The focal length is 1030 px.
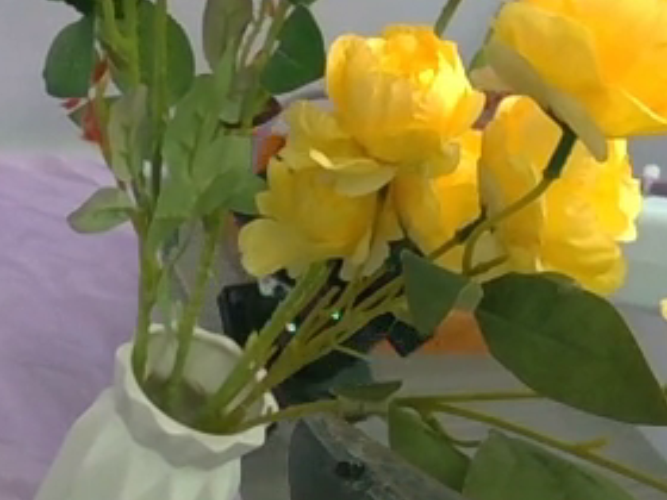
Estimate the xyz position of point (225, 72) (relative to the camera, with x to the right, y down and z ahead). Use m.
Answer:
(-0.037, -0.060, 0.350)

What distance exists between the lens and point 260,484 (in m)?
0.74

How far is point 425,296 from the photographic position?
0.948 ft

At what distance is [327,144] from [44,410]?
1.541 feet

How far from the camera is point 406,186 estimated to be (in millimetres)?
288

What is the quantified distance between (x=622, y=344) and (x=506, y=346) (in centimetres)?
3.1

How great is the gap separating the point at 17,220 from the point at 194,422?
1.563 ft

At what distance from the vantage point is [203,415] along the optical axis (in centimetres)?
41.0

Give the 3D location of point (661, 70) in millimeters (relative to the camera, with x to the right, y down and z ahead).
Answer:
(65, -37, 235)

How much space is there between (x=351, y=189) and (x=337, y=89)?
27mm

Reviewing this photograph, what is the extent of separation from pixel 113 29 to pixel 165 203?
0.201 ft

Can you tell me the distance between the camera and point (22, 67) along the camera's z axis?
86.7cm

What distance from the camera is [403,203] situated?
29.2 cm

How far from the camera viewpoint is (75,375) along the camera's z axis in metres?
0.73

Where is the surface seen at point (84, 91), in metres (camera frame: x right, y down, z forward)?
(-0.084, -0.054, 0.344)

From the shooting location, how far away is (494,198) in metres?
0.30

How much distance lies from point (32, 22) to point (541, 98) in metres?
0.68

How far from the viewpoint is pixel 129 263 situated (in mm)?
860
